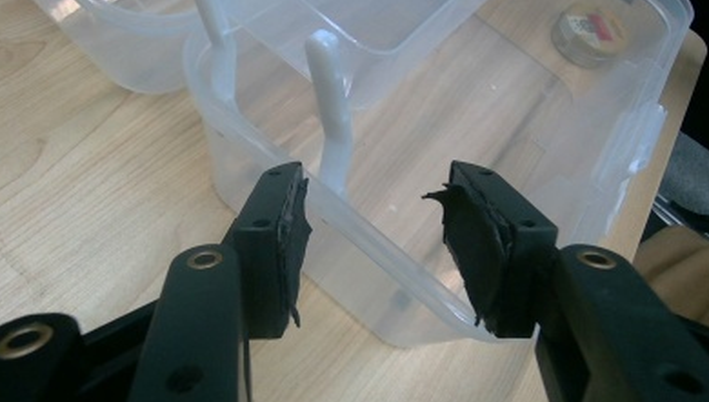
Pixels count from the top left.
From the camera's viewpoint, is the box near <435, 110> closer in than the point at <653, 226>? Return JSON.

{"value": true}

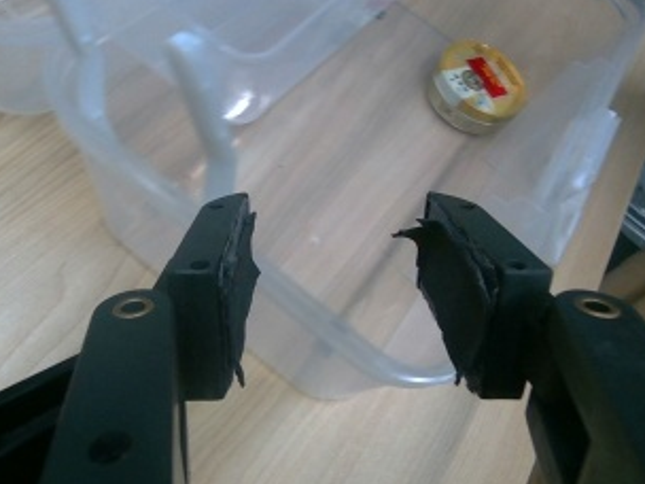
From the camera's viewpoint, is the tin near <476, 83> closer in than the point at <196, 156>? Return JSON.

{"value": false}

